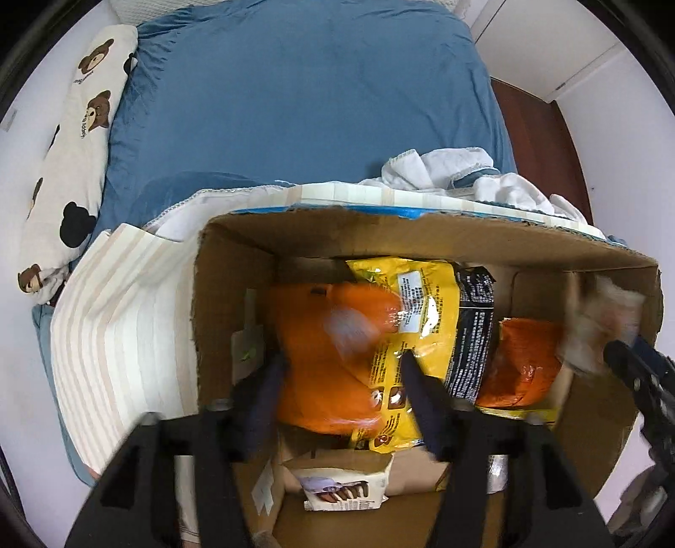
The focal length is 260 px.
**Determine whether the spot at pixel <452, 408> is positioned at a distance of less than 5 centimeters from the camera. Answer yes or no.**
No.

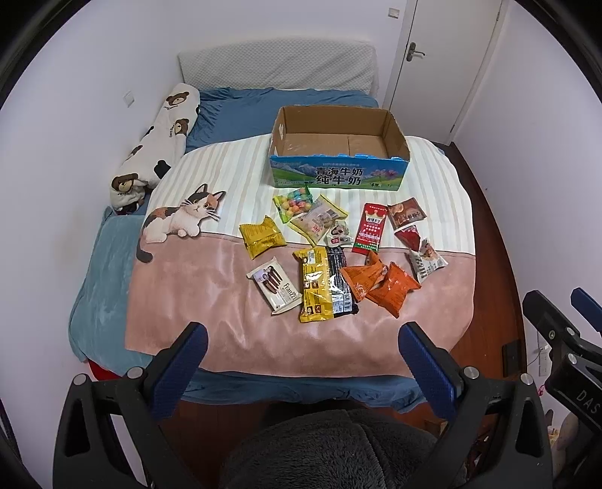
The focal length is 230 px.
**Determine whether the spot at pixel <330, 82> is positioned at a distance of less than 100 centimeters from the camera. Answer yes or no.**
No.

